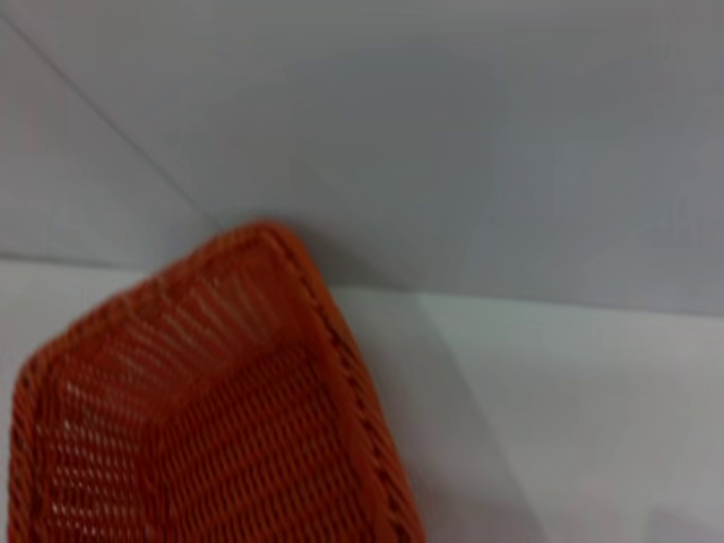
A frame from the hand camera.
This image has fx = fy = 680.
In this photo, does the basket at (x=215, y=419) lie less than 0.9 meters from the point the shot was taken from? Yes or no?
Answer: yes
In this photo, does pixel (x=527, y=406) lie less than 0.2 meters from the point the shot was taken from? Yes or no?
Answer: no
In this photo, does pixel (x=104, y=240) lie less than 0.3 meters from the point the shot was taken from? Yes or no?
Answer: no
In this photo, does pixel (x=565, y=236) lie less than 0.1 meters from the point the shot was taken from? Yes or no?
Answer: no
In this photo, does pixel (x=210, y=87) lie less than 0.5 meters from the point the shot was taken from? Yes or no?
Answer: yes
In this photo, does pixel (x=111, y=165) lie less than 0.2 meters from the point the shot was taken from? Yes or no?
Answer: no
